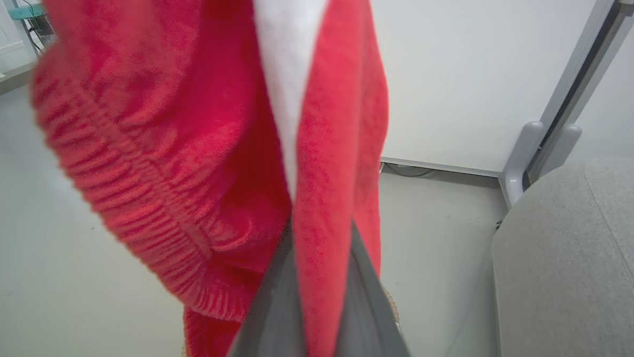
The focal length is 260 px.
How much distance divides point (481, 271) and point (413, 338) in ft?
0.761

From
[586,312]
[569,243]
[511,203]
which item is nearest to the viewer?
[586,312]

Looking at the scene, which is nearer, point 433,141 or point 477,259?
point 477,259

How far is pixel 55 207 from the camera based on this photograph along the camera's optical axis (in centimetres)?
84.3

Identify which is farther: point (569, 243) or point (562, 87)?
point (562, 87)

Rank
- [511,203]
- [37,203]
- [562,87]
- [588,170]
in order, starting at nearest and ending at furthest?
1. [588,170]
2. [562,87]
3. [511,203]
4. [37,203]

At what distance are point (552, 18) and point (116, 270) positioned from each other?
1109 mm

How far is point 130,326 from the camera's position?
550 millimetres

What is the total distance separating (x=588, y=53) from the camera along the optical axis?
18.04 inches

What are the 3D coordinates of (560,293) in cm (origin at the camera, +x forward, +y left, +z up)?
(26.8, -26.8, -12.7)

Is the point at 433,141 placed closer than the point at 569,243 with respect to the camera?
No

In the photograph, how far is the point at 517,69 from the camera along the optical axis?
518 millimetres

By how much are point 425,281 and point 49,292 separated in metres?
0.911

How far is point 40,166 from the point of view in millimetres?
1035

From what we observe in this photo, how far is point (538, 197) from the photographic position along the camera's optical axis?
14.61 inches

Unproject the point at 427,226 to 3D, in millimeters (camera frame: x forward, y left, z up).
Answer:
(680, -294, -127)

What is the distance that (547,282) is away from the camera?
11.50 inches

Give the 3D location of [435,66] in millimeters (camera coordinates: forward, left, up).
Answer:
(567, -268, 252)

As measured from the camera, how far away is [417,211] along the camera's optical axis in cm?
72.0

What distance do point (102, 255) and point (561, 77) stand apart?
118.0 cm

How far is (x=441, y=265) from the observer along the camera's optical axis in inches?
23.46

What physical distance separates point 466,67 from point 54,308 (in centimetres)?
109.7

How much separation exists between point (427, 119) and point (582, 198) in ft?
1.317
